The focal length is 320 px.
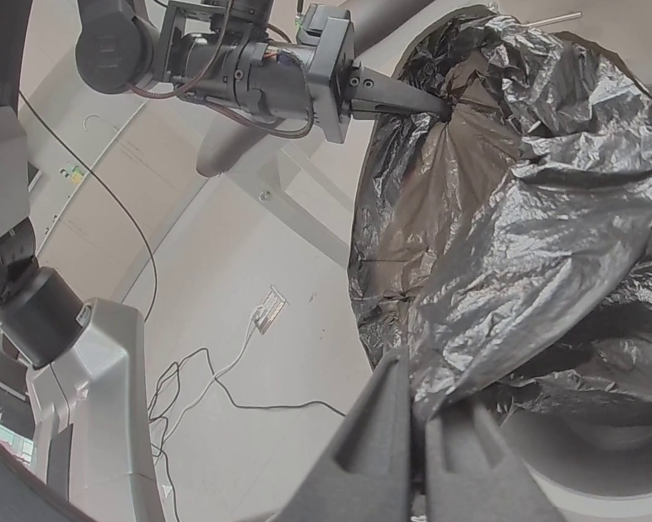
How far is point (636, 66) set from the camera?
0.34 meters

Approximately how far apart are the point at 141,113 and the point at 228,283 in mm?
1781

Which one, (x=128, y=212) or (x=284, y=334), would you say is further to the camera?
(x=128, y=212)

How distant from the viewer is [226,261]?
1.36 m

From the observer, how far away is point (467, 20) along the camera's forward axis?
0.449 ft

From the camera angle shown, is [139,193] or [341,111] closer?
[341,111]

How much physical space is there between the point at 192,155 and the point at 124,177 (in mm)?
563

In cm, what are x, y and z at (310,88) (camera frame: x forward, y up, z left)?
(17.6, 10.1, 1.3)

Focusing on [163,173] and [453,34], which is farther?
[163,173]

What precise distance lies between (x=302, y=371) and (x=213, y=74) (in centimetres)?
66.0

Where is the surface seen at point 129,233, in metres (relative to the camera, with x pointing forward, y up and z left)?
(2.491, 0.146, 1.603)

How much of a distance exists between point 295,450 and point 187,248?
1537mm

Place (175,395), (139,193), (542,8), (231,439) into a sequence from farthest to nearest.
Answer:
1. (139,193)
2. (175,395)
3. (231,439)
4. (542,8)

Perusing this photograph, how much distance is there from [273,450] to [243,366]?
0.905ft

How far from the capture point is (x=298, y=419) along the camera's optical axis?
0.68 meters

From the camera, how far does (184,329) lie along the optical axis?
52.74 inches

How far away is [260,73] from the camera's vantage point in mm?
193

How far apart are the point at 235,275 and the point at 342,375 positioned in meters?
0.71

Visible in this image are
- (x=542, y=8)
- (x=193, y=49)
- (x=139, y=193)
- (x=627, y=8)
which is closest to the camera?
(x=193, y=49)

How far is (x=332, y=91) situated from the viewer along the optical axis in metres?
0.17

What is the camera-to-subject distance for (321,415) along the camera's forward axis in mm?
643

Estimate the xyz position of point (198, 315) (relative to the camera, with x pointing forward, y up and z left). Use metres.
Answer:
(1.305, -0.228, 0.513)

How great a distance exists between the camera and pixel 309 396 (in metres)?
0.69
